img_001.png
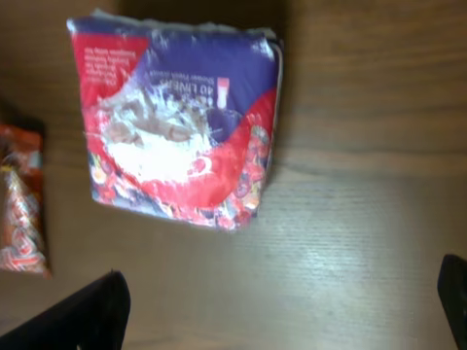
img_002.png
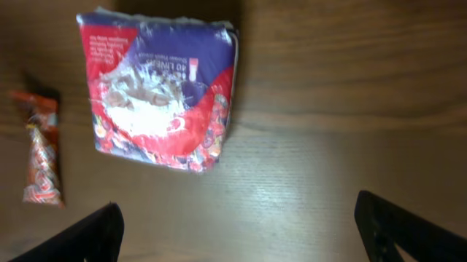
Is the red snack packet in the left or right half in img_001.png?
left

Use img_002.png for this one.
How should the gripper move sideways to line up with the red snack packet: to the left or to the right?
left

